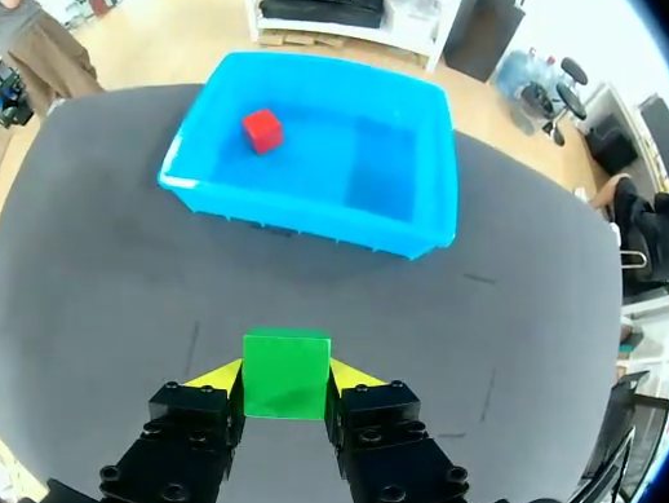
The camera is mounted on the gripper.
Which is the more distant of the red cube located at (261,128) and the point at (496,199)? point at (496,199)
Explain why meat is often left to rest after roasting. Resting lets the juices settle and thicken slightly, so less liquid runs out when the meat is carved.
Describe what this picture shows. A black gripper with yellow parts holds a green cube above a grey table, where a blue plastic bin contains a red cube, with a room and parts of people in the background.
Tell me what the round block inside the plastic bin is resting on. The block in the bin is a cube rather than round, and it is resting on the bin's floor.
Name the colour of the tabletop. The tabletop is dark grey.
